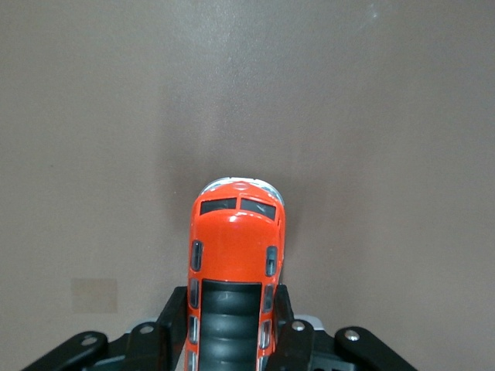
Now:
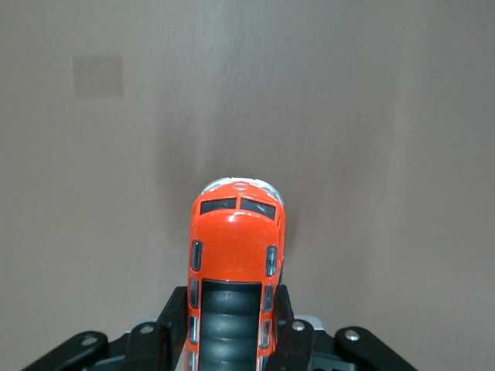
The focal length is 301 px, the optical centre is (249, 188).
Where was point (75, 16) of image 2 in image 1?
[72, 249]
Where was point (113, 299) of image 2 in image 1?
out of view
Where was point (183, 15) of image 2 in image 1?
[172, 252]
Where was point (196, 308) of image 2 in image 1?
moved
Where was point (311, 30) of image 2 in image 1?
[290, 268]
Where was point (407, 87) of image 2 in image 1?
[377, 317]
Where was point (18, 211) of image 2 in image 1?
out of view
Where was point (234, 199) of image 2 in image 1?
moved
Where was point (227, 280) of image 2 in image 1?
moved
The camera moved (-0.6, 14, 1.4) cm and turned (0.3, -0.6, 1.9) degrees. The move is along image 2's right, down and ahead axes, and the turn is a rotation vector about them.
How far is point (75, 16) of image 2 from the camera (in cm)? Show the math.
Same point in image 1: (72, 249)
Lens distortion: small
Without the rotation = (72, 249) rotated by (-0.3, 0.6, -1.9) degrees = (78, 256)
Disparity in y = 256 - 16 = 240 px
Pixels from centre = 256 - 188 = 68 px
Depth = (focal length * move down - pixels from centre * move ahead) / disparity = (301 * 14 - 68 * 1.4) / 240 = (4214 - 95.2) / 240 = 4118.8 / 240 = 17.2 cm
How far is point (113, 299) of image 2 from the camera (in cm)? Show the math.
Same point in image 1: out of view, so can't triangulate
Depth ≈ 19.1 cm
